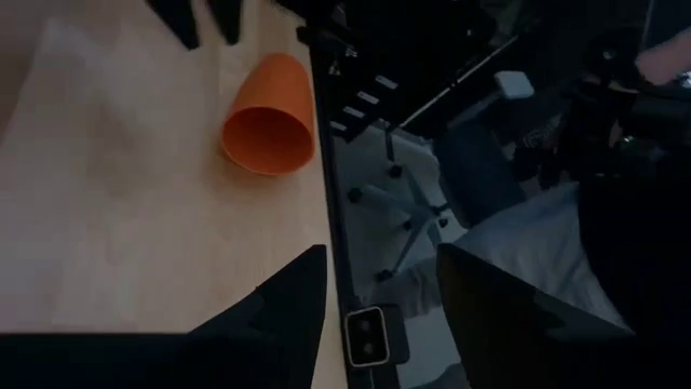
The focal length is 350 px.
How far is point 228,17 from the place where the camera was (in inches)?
8.14

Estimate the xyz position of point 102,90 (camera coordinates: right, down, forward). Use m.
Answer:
(-0.186, -0.081, 0.262)

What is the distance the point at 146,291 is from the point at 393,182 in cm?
158.7

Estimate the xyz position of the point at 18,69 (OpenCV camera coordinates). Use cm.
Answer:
(-22.1, -8.6, 23.2)

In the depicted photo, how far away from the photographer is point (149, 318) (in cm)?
21.9

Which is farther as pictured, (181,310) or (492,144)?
(492,144)

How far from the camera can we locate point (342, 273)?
0.329 meters

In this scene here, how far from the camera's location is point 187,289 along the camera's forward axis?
240 mm

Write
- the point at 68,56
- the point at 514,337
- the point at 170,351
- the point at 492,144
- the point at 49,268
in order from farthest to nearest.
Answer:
the point at 492,144, the point at 68,56, the point at 49,268, the point at 514,337, the point at 170,351

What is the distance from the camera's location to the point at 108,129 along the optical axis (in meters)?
0.253

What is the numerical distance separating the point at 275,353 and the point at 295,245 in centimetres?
26.0

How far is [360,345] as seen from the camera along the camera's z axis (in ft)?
0.933

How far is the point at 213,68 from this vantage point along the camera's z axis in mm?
340

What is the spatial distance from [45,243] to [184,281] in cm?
8.0

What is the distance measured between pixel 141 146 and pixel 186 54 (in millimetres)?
116

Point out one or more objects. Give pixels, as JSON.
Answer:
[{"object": "orange cup", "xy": [270, 117]}]

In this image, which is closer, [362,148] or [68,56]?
[68,56]

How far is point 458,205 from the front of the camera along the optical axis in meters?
1.318
